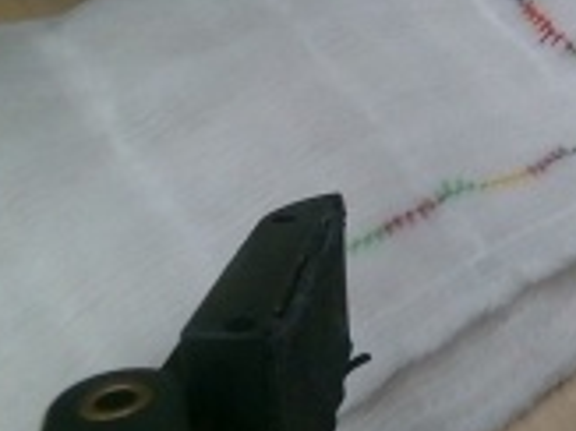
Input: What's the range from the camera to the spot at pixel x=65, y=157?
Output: 18.9 cm
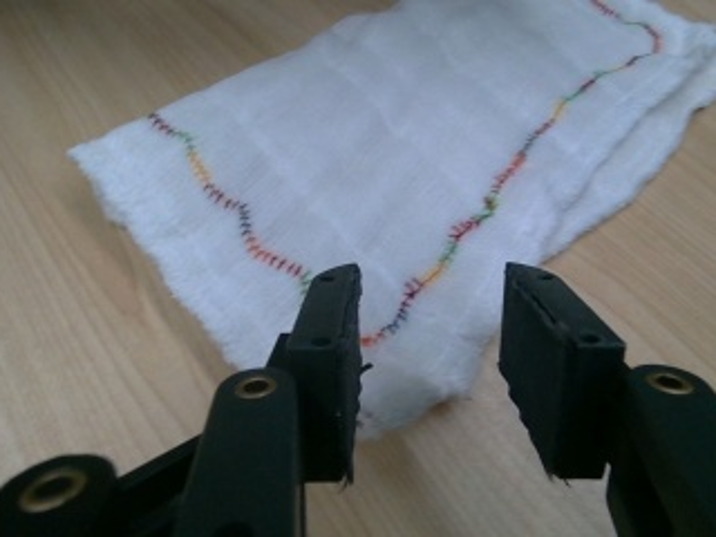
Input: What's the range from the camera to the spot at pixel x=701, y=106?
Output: 22.6 cm
